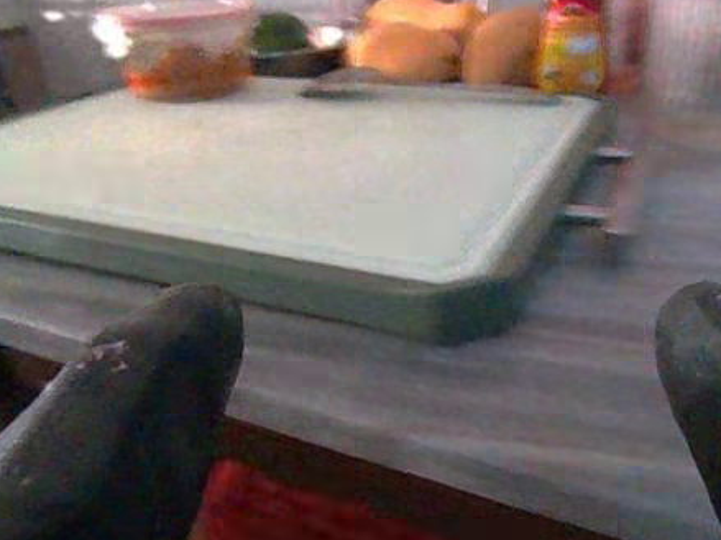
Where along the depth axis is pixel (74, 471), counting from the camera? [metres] about 0.060m
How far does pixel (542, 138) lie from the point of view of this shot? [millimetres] about 354mm
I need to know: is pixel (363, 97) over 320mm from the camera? yes
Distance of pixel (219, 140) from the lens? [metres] about 0.395m
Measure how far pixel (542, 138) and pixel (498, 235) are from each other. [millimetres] about 128mm
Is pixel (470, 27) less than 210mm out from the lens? no
